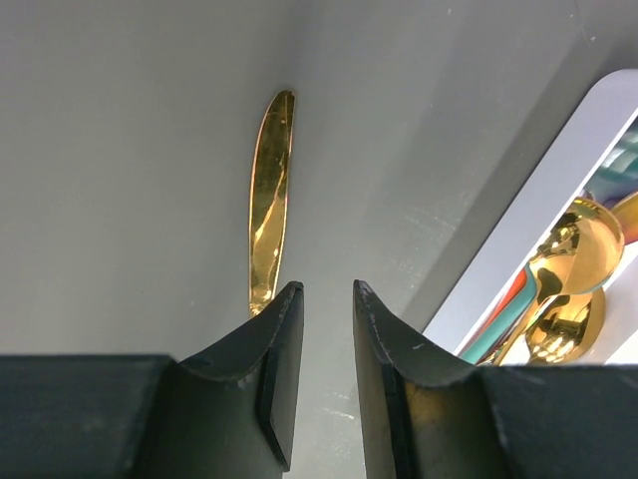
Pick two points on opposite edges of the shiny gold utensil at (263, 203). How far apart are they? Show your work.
Physical span: about 1.9 cm
Edges: (250, 202), (286, 205)
Apparent span = sqrt((286 - 250)^2 + (205 - 202)^2) = 36 px
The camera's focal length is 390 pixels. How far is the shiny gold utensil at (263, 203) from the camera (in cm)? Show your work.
Depth = focal length * physical span / apparent span = 390 * 1.9 / 36 = 20.6 cm
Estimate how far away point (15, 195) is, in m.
0.21
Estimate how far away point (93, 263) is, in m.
0.23
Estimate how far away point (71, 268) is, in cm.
22.9
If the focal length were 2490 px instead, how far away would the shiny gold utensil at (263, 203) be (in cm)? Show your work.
Depth = focal length * physical span / apparent span = 2490 * 1.9 / 36 = 131.4 cm
